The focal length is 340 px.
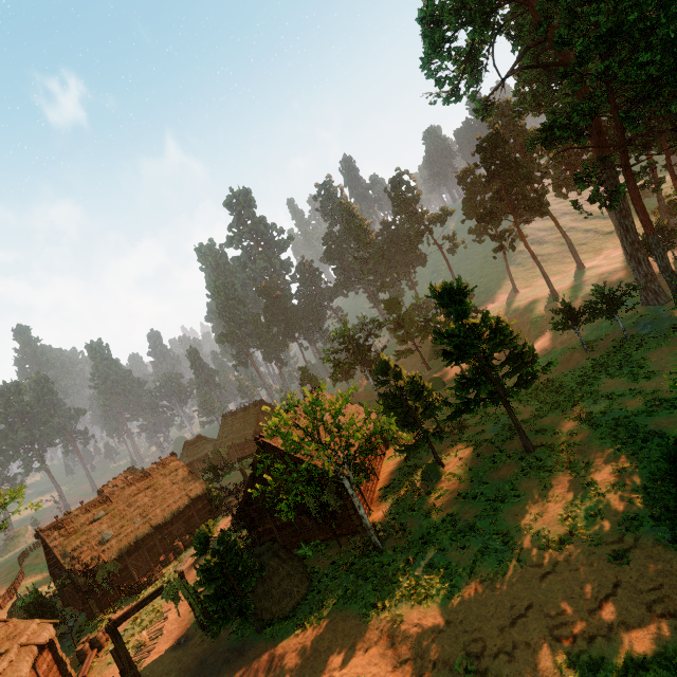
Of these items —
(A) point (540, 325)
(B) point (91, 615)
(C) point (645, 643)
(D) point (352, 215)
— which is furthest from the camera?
(D) point (352, 215)

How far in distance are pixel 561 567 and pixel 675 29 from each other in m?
32.0

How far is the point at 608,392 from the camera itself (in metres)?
22.0

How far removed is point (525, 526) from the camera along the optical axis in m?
15.8

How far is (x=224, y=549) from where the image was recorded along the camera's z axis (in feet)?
56.7

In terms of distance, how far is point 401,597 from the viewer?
608 inches

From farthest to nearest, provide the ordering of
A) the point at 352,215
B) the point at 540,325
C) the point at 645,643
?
the point at 352,215 > the point at 540,325 > the point at 645,643

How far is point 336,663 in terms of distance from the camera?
1409cm

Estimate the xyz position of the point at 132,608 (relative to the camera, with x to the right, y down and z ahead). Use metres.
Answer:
(-10.76, 14.13, 17.70)

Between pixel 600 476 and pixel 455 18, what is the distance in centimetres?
3751

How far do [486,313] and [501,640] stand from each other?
1383cm

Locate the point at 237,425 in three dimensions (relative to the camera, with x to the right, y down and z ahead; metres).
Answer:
(-17.74, 15.32, 59.44)

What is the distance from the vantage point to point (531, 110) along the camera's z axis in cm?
4156

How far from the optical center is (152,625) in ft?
72.5

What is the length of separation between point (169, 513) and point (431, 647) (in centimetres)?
2871

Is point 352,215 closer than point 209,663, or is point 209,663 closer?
point 209,663

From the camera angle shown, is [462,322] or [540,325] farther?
[540,325]

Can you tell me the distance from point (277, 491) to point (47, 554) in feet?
80.8

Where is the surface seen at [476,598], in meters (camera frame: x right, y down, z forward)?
(5.59, 10.52, 13.72)

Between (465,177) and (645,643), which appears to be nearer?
(645,643)

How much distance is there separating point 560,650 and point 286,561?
13079 mm

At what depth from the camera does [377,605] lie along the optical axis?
1561 centimetres

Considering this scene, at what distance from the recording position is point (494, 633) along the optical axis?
12133 millimetres
